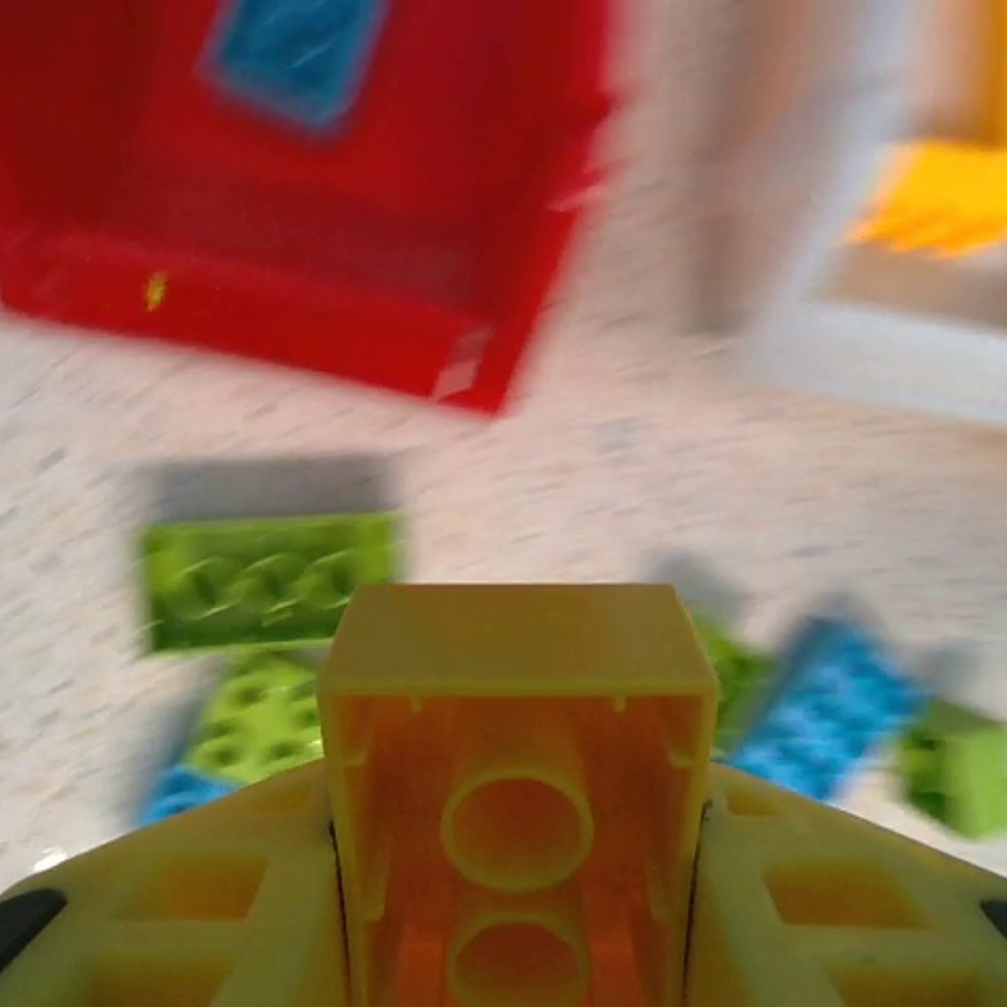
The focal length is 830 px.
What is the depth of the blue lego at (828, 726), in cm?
22.6
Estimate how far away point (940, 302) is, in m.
0.25
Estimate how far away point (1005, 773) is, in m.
0.23
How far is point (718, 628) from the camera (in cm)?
22.5
